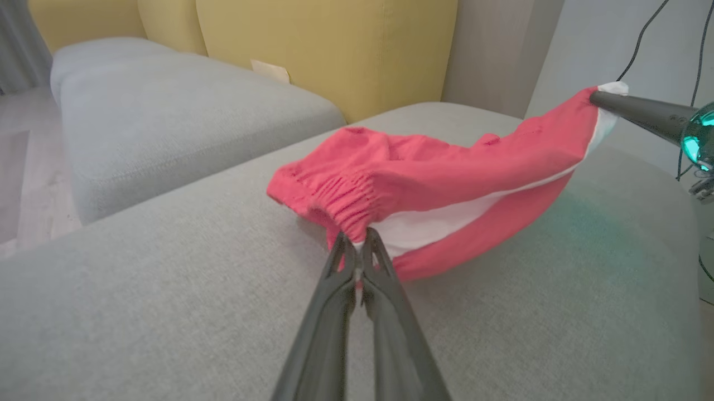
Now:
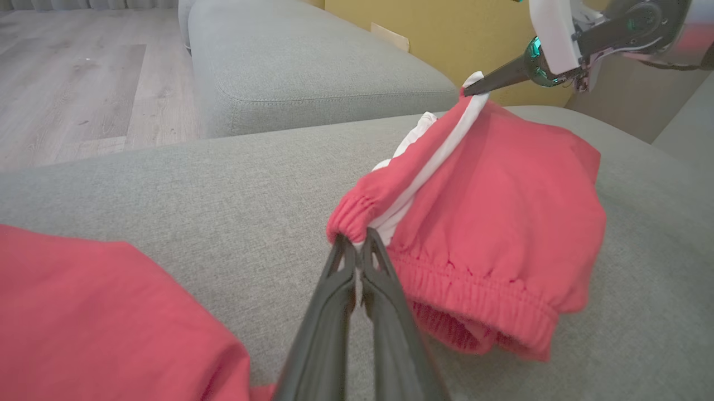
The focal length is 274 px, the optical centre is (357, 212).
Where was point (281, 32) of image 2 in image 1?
[147, 94]
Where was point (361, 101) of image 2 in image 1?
[235, 146]
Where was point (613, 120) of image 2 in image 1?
[483, 99]
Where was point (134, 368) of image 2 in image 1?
out of view
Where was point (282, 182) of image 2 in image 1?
[98, 276]
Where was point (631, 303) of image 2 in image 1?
[445, 297]
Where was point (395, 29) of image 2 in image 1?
[272, 63]
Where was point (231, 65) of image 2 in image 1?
[89, 144]
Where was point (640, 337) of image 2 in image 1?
[450, 331]
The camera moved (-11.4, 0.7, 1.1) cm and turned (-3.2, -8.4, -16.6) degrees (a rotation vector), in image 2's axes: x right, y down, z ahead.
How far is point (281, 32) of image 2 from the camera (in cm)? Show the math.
In image 1: (147, 94)
Lens distortion: too large to triangulate
Estimated depth: about 66.0 cm
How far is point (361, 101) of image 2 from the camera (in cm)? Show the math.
In image 1: (235, 146)
Lens distortion: small
With the camera's turn undone = (235, 146) rotated by (3.2, 8.4, 16.6) degrees = (303, 108)
Parallax in x = 303 - 361 = -58 px
Pixels from centre = 303 - 357 = -54 px
Depth = (focal length * move right - pixels from centre * move ahead) / parallax = (274 * (-11.4) - (-54) * 1.1) / (-58) = (-3123.6 - (-59.4)) / (-58) = -3064.2 / (-58) = 52.8 cm
